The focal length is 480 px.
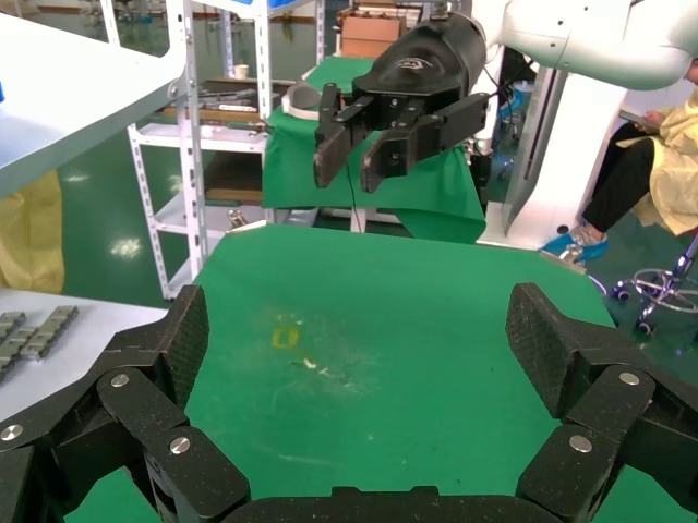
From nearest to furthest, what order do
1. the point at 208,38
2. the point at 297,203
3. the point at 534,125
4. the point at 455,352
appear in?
the point at 455,352
the point at 297,203
the point at 534,125
the point at 208,38

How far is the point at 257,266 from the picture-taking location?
68.1 cm

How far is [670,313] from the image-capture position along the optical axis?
1.994 metres

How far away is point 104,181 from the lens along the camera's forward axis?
2495 mm

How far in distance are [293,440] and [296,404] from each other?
1.70 inches

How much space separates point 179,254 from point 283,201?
0.836 meters

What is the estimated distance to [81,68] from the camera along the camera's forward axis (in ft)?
1.715

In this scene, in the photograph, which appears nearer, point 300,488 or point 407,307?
point 300,488

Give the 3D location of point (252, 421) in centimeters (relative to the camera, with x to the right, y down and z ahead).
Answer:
(-9.6, 15.8, 46.1)

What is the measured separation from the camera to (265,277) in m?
0.662

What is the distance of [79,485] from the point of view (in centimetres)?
9.8

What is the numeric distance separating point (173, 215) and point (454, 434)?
138.3 cm

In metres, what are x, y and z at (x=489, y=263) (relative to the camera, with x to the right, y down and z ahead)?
(0.215, 0.003, 0.744)

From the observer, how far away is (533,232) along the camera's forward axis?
1.846 meters

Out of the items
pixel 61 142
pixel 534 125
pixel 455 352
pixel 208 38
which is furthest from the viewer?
pixel 208 38

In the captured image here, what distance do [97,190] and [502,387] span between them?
96.56 inches

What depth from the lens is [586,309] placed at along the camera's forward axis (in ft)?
2.178

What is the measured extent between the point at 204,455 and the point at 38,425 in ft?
0.124

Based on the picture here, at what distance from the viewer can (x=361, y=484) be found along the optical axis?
41.8cm

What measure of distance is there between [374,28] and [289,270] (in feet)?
5.555

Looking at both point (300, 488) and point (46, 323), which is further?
point (46, 323)

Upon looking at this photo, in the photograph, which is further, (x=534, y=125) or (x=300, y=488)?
(x=534, y=125)

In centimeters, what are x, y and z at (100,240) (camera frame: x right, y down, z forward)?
(-109.9, -9.4, 203.8)
